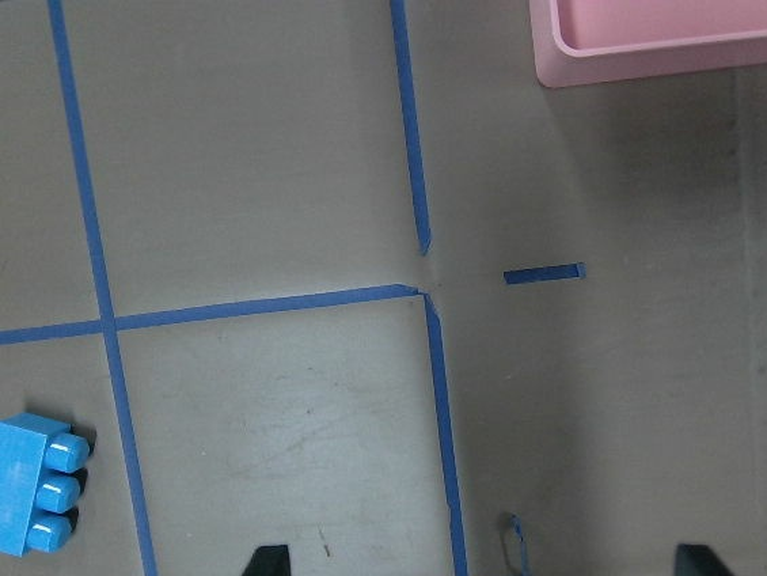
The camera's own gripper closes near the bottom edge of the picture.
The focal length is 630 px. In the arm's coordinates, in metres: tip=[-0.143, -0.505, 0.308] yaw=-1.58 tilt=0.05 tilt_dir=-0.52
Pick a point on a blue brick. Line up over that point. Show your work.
Blue brick: at (41, 451)
Where the gripper would land: (447, 375)
Offset right in the image ≈ -0.293 m
Offset up in the image ≈ -0.045 m
Image right, in the arm's axes = (cos(yaw), sin(yaw)) = (cos(-1.58), sin(-1.58)) = (-0.009, -1.000)
Image up, in the arm's axes = (-sin(yaw), cos(yaw)) = (1.000, -0.009)
Move = offset right * image right + offset up * image up = -0.293 * (-0.009, -1.000) + (-0.045) * (1.000, -0.009) = (-0.042, 0.293) m
Goal = tip + move = (-0.143, -0.505) + (-0.042, 0.293) = (-0.185, -0.212) m
Length of the move = sqrt((-0.042)^2 + 0.293^2) = 0.296 m
Lined up already (within 0.02 m)? 0.296 >= 0.02, so no
